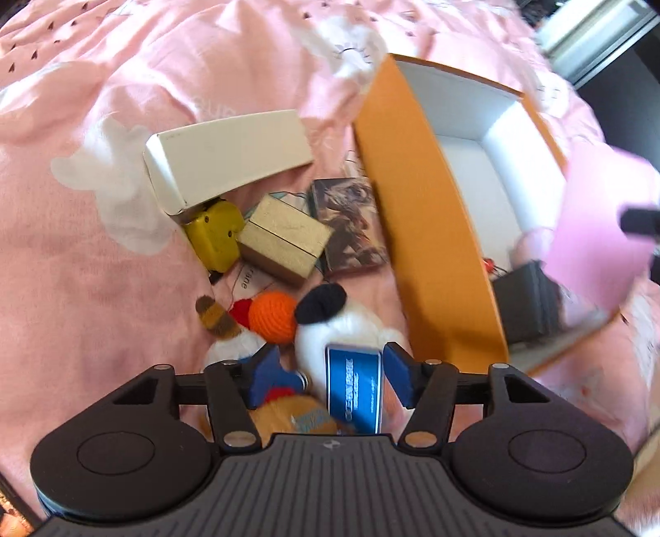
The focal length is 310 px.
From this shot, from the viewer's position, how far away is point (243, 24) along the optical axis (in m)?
0.257

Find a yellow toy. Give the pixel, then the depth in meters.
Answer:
[213,236], 0.218 meters

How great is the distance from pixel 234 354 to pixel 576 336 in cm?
29.2

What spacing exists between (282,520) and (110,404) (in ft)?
0.191

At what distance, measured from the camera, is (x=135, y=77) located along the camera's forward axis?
0.653 feet

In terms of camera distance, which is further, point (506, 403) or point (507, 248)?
point (507, 248)

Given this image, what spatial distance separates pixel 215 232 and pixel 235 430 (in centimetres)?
18.3

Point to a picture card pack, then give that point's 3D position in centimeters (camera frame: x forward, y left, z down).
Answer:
[351,223], at (27.8, -1.8, -4.8)

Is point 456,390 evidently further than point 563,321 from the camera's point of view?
No

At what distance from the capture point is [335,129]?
0.312 m

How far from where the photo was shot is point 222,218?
228 mm

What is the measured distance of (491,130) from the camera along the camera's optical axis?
368 millimetres

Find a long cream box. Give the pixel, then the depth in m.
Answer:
(231, 153), 0.215 m

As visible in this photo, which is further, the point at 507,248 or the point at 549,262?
the point at 507,248

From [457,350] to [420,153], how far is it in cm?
15.3

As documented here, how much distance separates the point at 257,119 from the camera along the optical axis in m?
0.238

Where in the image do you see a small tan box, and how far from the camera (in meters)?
[285,242], 0.219 meters

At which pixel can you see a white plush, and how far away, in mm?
(330,331), 197 mm

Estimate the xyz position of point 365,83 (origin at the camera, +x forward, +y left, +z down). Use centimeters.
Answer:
(34.6, -4.5, -25.1)

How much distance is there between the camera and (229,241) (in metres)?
0.237

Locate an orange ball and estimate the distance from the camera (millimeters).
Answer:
(272,316), 223 millimeters

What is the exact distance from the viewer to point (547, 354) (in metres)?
0.203

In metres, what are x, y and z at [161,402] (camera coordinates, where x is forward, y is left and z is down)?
(0.070, 0.046, 0.035)
